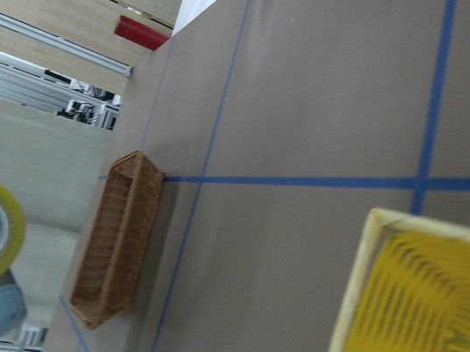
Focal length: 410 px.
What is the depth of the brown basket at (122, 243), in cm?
73.7
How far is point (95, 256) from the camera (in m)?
0.93
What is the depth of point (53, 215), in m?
1.84
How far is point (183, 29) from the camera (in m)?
1.01
